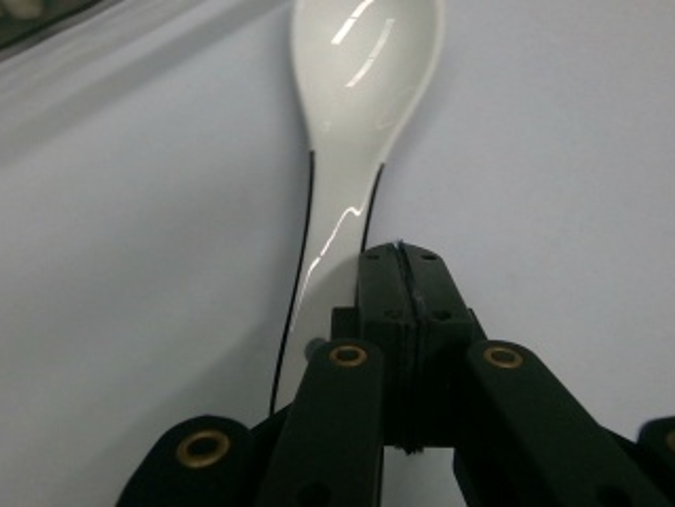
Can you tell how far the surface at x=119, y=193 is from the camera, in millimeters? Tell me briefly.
In camera coordinates, the surface at x=119, y=193 has a depth of 126 mm.
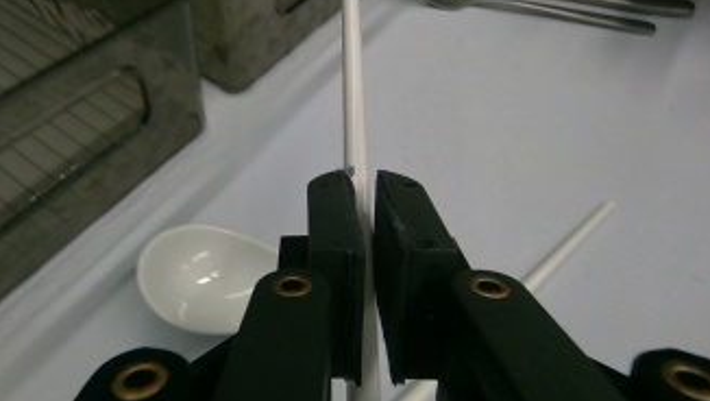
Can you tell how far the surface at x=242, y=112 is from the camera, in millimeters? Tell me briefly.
In camera coordinates, the surface at x=242, y=112 has a depth of 246 mm.
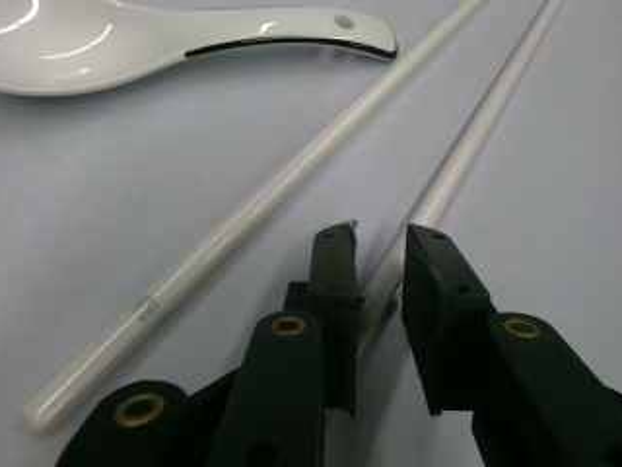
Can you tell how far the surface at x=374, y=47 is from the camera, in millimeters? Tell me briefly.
In camera coordinates, the surface at x=374, y=47 has a depth of 142 mm.
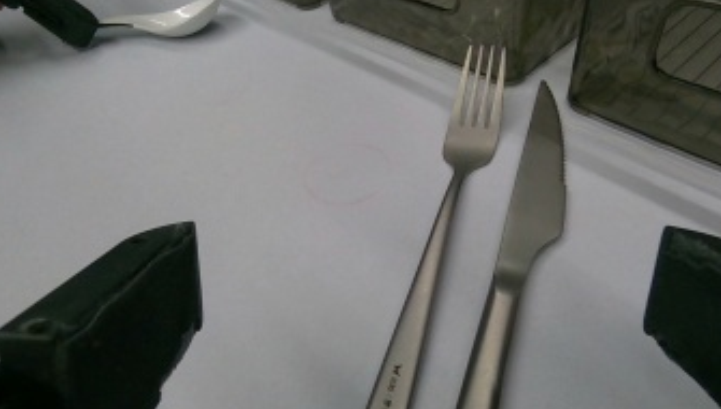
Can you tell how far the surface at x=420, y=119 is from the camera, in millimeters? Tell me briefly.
In camera coordinates, the surface at x=420, y=119 has a depth of 231 mm.
